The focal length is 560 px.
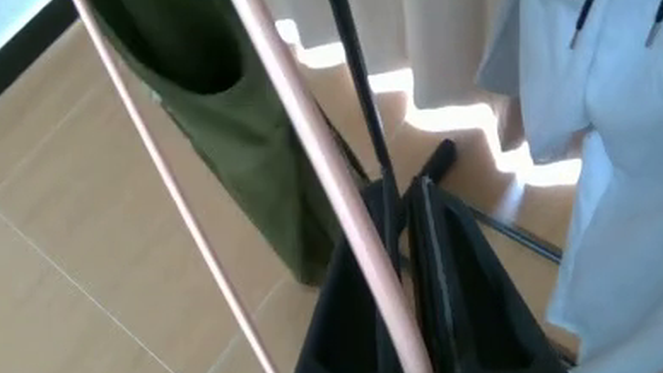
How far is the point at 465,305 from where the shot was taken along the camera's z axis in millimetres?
95

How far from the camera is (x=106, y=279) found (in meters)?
1.357

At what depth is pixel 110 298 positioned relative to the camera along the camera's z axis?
52.37 inches

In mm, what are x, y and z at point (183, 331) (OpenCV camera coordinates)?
(-325, 320, 1233)

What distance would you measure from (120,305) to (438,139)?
0.823 meters

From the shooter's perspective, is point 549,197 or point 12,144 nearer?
point 549,197

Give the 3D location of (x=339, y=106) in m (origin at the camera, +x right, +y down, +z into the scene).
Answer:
(0.020, -0.180, 1.294)

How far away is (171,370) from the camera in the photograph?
1.198 meters

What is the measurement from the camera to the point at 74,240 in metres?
1.440

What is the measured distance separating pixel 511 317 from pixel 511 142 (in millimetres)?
1058

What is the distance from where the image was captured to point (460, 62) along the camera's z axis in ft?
3.449

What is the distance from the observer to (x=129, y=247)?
1.379 metres

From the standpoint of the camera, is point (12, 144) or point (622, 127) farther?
point (12, 144)

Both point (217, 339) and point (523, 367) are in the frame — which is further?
point (217, 339)

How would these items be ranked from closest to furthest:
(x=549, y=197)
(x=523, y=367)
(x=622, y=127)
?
1. (x=523, y=367)
2. (x=622, y=127)
3. (x=549, y=197)

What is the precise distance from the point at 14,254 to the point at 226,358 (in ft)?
2.293

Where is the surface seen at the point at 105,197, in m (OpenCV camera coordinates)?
(-0.581, 0.031, 1.471)

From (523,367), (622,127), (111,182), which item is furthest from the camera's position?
(111,182)

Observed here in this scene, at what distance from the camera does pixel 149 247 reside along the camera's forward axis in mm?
1361

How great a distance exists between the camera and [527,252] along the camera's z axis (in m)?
1.039

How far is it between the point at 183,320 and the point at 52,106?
2.743 feet

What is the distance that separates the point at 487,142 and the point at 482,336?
1104 millimetres

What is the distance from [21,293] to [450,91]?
1.149 metres
